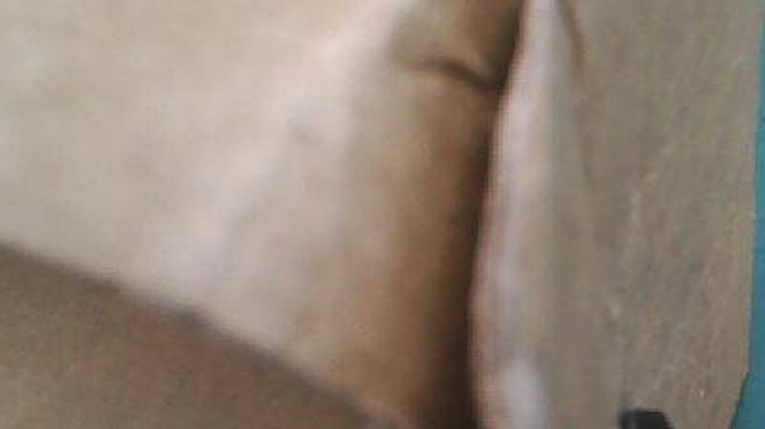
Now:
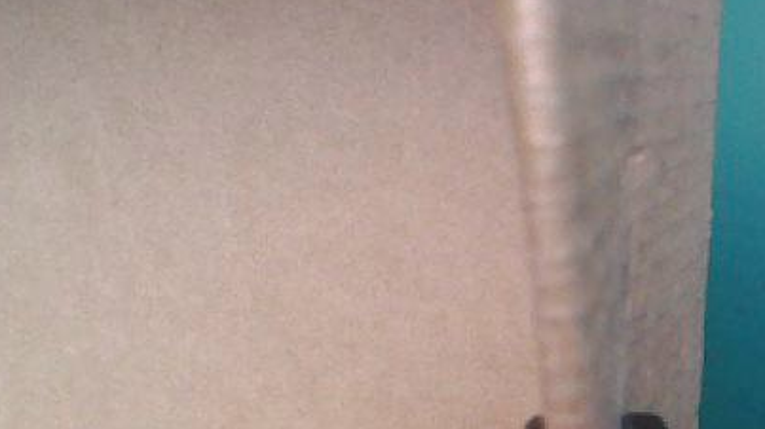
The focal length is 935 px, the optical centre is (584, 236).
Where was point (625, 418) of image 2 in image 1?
on the gripper
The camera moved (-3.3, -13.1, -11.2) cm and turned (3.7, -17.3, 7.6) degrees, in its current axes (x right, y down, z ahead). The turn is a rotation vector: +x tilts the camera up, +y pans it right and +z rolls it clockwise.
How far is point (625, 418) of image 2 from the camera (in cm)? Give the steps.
Match in image 1: it moves with the camera, so can't triangulate
Depth ≈ 11.6 cm
